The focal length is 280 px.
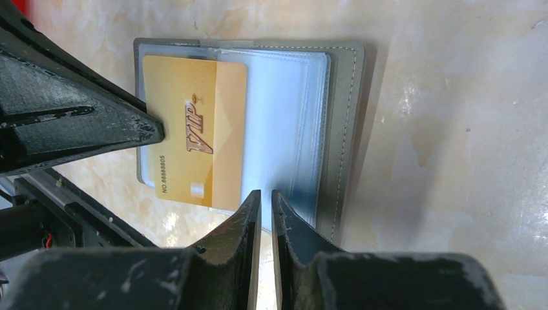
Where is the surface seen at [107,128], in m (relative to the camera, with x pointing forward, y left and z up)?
(0.148, 0.089, 0.015)

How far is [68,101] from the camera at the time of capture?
137mm

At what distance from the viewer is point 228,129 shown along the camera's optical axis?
15.2 cm

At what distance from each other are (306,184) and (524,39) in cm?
9.8

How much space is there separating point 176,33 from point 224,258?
6.50 inches

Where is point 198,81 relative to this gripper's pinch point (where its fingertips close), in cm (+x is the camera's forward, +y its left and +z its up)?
(0.0, 3.7, 6.1)

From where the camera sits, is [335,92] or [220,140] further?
[220,140]

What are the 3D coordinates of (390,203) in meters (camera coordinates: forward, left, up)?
(0.124, -0.052, -0.021)

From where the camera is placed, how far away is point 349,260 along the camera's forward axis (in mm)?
33

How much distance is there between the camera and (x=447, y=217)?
112mm

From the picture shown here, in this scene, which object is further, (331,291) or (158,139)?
(158,139)

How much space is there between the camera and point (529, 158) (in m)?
0.095

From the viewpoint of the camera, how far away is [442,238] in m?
0.114

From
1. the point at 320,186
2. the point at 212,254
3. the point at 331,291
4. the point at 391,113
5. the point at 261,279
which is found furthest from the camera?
the point at 261,279

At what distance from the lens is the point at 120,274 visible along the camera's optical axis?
3.1 centimetres

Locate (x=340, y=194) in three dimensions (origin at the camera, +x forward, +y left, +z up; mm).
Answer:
(135, -32, -18)

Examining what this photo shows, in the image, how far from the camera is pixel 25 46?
0.126 meters

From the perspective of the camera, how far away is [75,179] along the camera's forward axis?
31.6cm

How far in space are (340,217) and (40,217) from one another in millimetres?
402

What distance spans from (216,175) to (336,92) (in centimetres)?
8.2

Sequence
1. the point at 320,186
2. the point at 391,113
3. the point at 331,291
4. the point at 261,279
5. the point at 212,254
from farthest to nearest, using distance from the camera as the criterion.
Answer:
the point at 261,279, the point at 320,186, the point at 391,113, the point at 212,254, the point at 331,291

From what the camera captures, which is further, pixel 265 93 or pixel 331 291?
pixel 265 93

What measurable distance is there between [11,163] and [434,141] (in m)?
0.196

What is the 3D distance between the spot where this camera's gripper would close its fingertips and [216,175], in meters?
0.034

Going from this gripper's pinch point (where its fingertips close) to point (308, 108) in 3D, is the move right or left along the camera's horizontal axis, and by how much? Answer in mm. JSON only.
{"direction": "right", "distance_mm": 20}

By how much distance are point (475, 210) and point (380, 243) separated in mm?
41

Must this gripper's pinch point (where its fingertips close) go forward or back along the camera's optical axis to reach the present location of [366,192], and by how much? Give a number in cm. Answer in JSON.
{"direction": "back", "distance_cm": 2.0}
